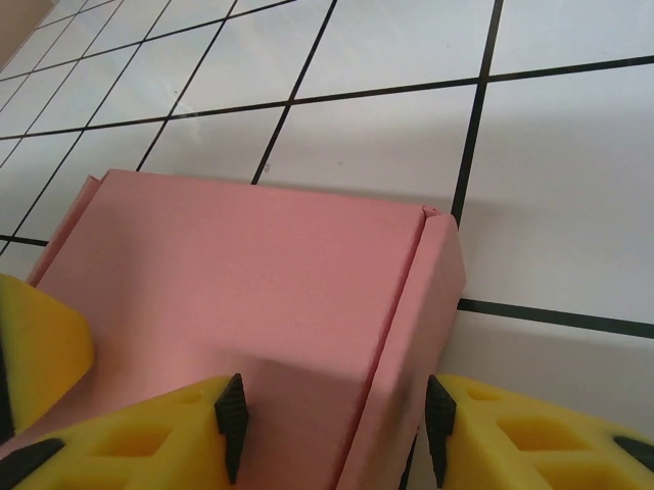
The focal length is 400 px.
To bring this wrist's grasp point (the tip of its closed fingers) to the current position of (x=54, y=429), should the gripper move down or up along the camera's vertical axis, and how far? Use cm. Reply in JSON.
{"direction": "down", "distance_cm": 1.8}

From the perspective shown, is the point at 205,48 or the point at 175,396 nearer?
the point at 175,396

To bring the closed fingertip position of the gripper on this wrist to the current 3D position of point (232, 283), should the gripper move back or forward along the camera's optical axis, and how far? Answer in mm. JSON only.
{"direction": "forward", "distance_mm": 22}

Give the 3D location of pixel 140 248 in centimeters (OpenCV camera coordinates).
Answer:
(-6.4, 0.0, 13.8)

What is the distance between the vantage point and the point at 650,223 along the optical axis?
11.7 centimetres

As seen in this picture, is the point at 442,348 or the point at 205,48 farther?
the point at 205,48

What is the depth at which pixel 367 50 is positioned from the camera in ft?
0.70

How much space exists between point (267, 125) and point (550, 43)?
0.14 m

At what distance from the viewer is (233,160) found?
0.22 m

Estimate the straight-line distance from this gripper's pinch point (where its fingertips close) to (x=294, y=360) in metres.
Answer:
0.01

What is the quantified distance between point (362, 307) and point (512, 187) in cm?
8.0

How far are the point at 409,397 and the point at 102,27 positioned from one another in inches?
19.57

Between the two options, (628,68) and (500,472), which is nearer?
(500,472)

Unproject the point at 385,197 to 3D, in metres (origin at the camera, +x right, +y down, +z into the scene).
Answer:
(0.024, -0.021, 0.161)

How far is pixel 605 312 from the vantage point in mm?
111

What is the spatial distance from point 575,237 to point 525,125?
51mm

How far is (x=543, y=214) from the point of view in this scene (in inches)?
5.17

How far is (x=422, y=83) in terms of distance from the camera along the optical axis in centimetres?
18.3

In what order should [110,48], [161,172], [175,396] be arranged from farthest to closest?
[110,48] → [161,172] → [175,396]

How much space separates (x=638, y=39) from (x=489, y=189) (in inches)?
3.12

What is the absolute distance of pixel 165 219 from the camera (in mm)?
140

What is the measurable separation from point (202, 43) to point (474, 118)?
231 millimetres

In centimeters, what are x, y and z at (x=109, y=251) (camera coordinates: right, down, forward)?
(-7.8, 0.1, 14.4)

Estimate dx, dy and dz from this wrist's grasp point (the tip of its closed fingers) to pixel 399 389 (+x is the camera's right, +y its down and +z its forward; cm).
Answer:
(1.4, -0.3, -0.3)

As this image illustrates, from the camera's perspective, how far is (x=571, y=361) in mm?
109

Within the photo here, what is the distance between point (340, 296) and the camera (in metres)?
0.10

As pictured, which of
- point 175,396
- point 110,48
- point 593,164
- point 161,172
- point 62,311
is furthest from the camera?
point 110,48
